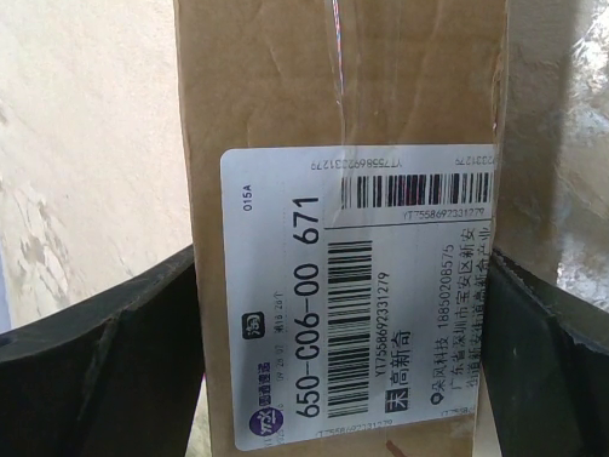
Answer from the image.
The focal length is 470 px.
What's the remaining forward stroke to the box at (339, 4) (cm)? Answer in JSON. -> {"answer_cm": 0.8}
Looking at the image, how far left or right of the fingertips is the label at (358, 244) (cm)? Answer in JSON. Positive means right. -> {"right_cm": 0.5}
